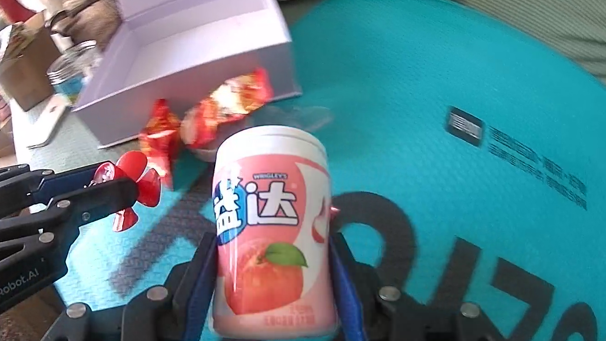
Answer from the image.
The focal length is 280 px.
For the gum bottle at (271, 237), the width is 42 millimetres.
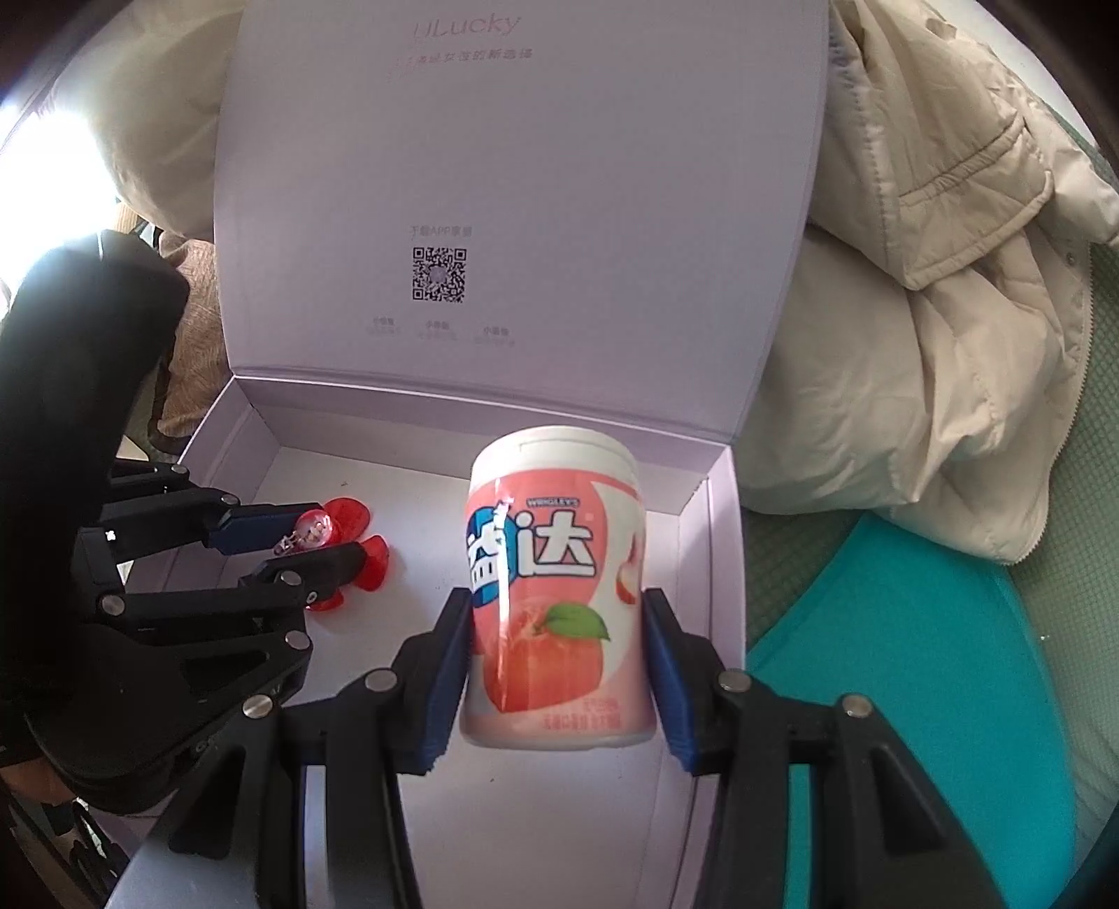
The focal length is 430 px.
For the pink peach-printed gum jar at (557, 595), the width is 42 millimetres.
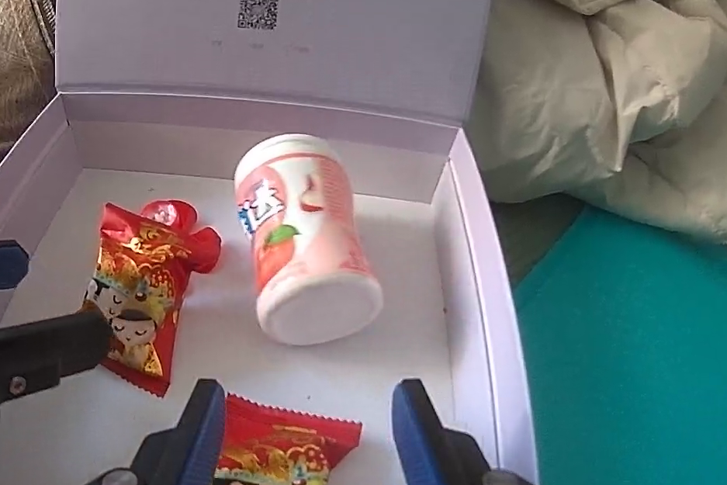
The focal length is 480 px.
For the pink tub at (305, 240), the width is 44 millimetres.
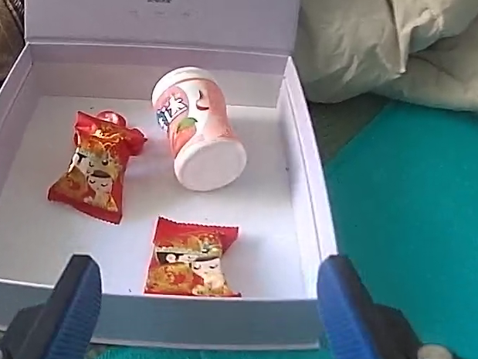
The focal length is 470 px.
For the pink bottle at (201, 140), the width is 45 millimetres.
